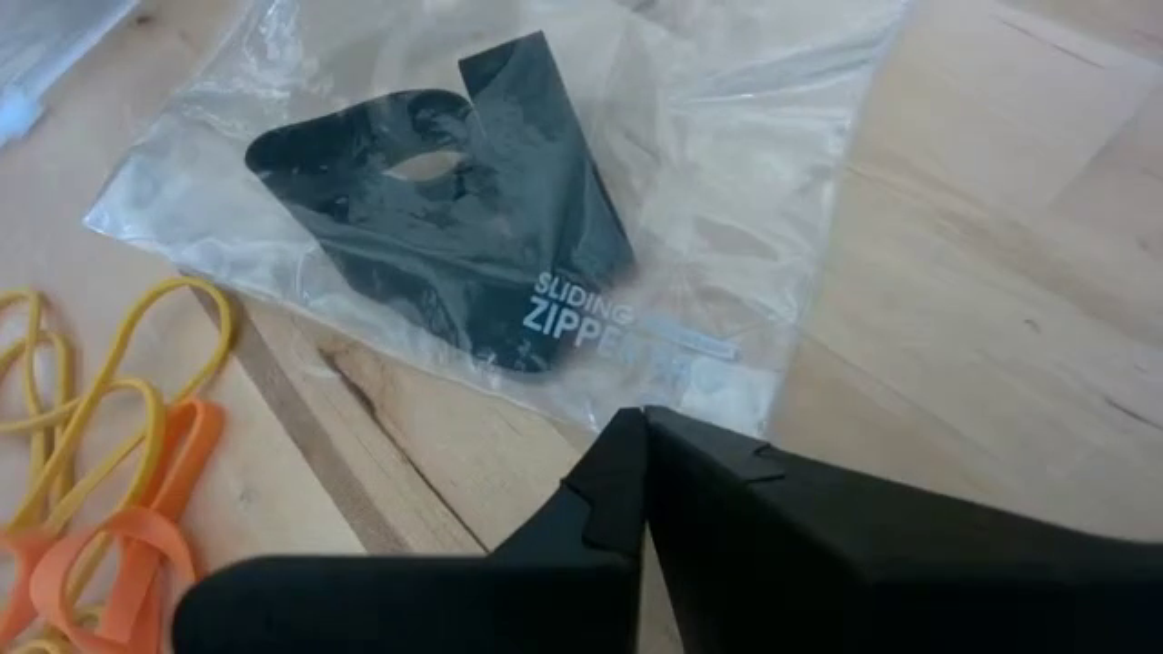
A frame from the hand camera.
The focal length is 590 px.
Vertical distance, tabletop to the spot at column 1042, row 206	0 millimetres
